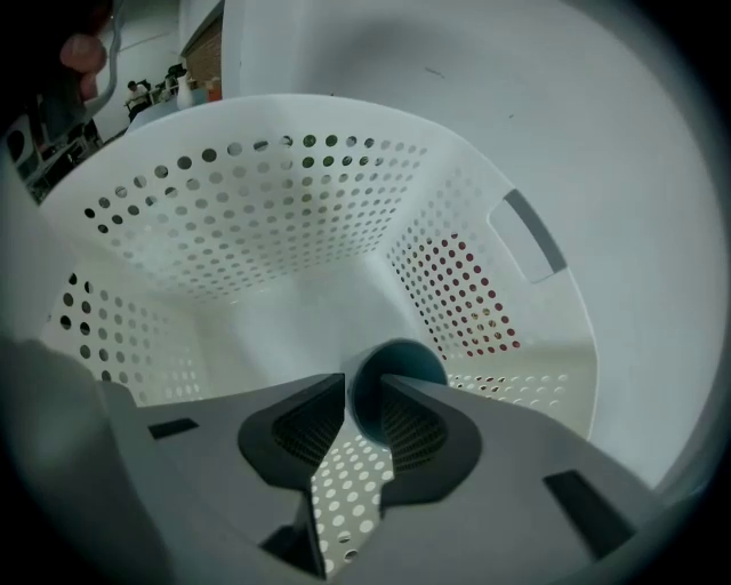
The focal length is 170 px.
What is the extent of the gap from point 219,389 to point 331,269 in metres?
0.214

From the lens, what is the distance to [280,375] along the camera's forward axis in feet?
0.594

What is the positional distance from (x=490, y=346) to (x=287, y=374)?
0.790 feet

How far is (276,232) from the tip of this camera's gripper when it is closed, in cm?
13.8

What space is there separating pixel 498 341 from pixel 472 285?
7.0 centimetres

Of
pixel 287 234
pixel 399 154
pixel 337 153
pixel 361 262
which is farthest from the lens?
pixel 361 262

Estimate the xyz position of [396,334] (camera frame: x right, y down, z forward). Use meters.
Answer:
(0.042, 0.062, 0.245)

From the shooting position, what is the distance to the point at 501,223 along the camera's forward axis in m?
0.130

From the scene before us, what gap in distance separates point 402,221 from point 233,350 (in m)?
0.271

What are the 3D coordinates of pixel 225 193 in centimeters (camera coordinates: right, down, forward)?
(-9.6, -6.6, 8.8)

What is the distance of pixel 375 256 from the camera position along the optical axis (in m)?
0.279

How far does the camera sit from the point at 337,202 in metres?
0.152

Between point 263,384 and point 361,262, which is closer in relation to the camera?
point 263,384

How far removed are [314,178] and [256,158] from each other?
46 mm

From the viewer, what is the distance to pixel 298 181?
11.2cm

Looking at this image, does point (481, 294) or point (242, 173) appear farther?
point (481, 294)

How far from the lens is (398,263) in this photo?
10.47 inches

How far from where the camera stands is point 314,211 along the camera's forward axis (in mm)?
148

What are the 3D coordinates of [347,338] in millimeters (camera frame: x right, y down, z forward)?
(-26, 62, 221)

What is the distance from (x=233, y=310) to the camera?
0.185 metres

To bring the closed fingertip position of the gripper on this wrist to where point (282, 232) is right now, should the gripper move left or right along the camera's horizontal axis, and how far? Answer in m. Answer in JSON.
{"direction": "left", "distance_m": 0.073}

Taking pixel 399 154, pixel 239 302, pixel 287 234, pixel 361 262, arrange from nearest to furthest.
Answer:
pixel 399 154 → pixel 287 234 → pixel 239 302 → pixel 361 262

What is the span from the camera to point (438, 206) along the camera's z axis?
0.176 meters

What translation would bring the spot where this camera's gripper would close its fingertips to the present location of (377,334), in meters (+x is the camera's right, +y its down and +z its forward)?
(0.020, 0.006, 0.130)

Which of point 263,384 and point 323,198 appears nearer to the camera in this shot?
point 323,198

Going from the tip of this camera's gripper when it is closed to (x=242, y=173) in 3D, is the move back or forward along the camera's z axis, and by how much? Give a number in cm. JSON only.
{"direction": "back", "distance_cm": 2.2}

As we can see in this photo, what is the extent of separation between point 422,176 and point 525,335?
0.651 feet
